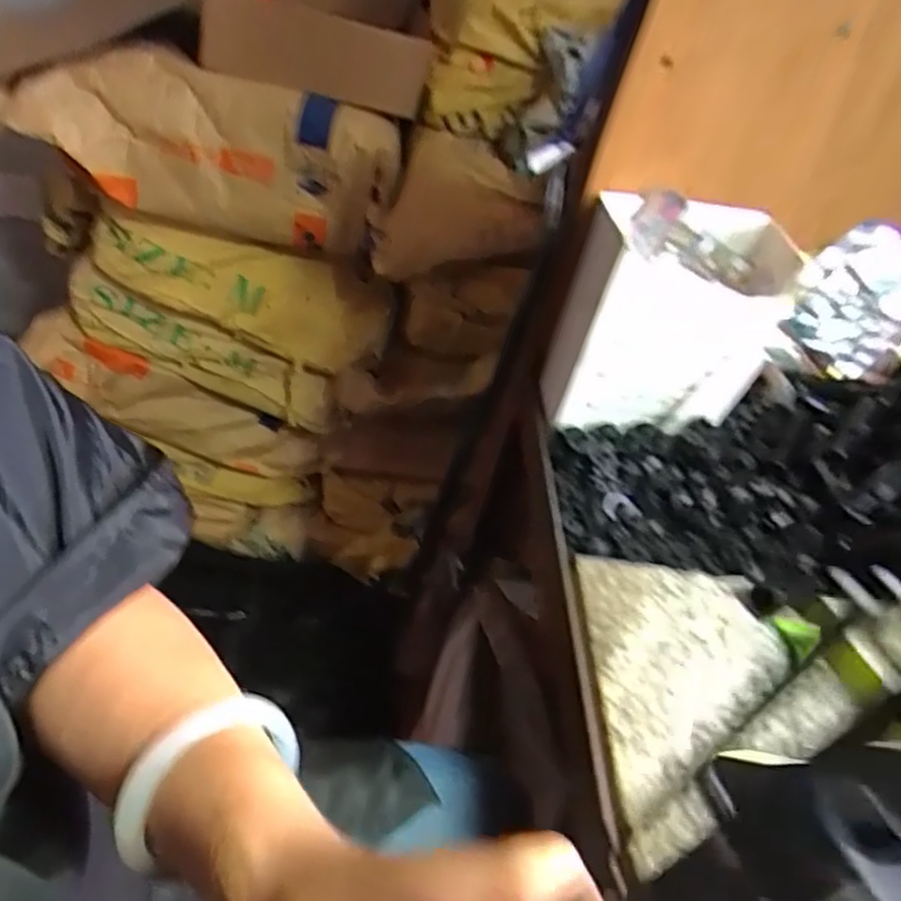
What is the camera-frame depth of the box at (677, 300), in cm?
49.7
